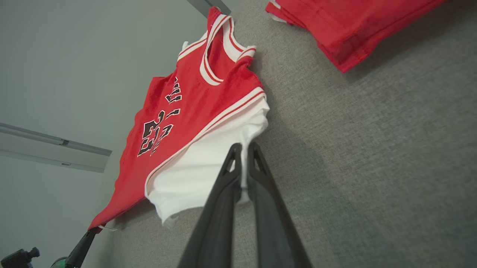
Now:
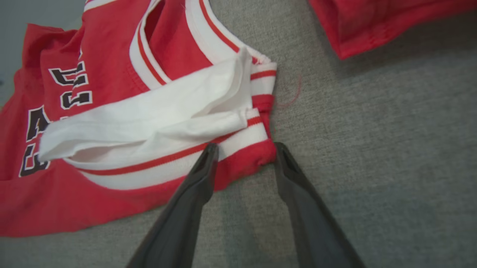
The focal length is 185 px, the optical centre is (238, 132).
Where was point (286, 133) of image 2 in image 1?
[323, 126]
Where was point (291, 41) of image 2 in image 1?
[313, 68]
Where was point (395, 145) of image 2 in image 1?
[401, 114]
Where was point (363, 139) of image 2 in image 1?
[377, 116]
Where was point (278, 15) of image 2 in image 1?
[300, 54]
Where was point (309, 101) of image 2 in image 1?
[334, 102]
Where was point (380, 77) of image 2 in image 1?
[379, 74]
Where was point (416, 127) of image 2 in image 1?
[413, 98]
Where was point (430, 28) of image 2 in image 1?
[406, 32]
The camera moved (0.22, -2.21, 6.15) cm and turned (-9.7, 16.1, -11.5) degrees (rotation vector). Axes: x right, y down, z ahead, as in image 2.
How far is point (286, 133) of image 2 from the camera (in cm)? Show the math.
Same point in image 1: (323, 126)
Lens distortion: small
Corrected for the turn = (323, 126) rotated by (9.7, -16.1, 11.5) degrees = (269, 107)
Shift in y = 107 - 133 = -26 px
Pixels from centre = 107 - 132 = -25 px
Depth = (focal length · move down - pixels from centre · move ahead) / shift = (185 · (-2.21) - (-25) · 6.15) / (-26) = (-408.85 - (-153.75)) / (-26) = -255.1 / (-26) = 9.8 cm
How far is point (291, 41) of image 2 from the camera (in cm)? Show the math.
Same point in image 1: (313, 68)
Lens distortion: small
Corrected for the turn = (313, 68) rotated by (9.7, -16.1, 11.5) degrees = (274, 49)
Shift in x = 274 - 291 = -17 px
Pixels from centre = 274 - 238 = 36 px
Depth = (focal length · move right - pixels from centre · move ahead) / shift = (185 · 0.22 - 36 · 6.15) / (-17) = (40.7 - 221.4) / (-17) = -180.7 / (-17) = 10.6 cm
